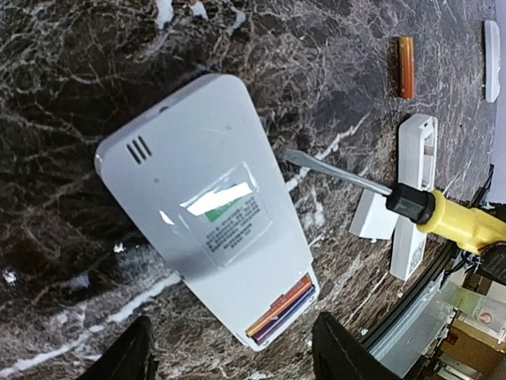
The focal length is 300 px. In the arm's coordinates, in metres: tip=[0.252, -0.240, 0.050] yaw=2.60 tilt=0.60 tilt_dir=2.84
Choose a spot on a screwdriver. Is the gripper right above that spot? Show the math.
Screwdriver: pixel (473, 229)
Spot straight below the gripper: (203, 296)
Gap right in the picture ~ 0.095 m
Gap up in the picture ~ 0.022 m
Picture right, in the arm's axes = (cos(yaw), sin(yaw)) = (cos(2.60), sin(2.60)) = (-0.857, 0.516)
Picture up, in the arm's axes = (-sin(yaw), cos(yaw)) = (-0.516, -0.857)
Move = gap right * picture right + gap up * picture up = 0.095 * (-0.857, 0.516) + 0.022 * (-0.516, -0.857) = (-0.093, 0.030) m
New position = tip + move = (0.252, -0.240) + (-0.093, 0.030) = (0.159, -0.210) m
Length of the move = sqrt((-0.093)**2 + 0.030**2) = 0.098 m
Lined up (within 0.02 m)? 0.098 >= 0.02, so no
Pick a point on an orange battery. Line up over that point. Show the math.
Orange battery: pixel (406, 41)
Spot straight below the gripper: (203, 296)
Gap right in the picture ~ 0.160 m
Gap up in the picture ~ 0.110 m
Picture right, in the arm's axes = (cos(yaw), sin(yaw)) = (cos(2.60), sin(2.60)) = (-0.857, 0.516)
Picture up, in the arm's axes = (-sin(yaw), cos(yaw)) = (-0.516, -0.857)
Move = gap right * picture right + gap up * picture up = 0.160 * (-0.857, 0.516) + 0.110 * (-0.516, -0.857) = (-0.194, -0.012) m
New position = tip + move = (0.252, -0.240) + (-0.194, -0.012) = (0.058, -0.252) m
Length of the move = sqrt((-0.194)**2 + (-0.012)**2) = 0.194 m
Lined up before the move (within 0.02 m)? 0.194 >= 0.02, so no
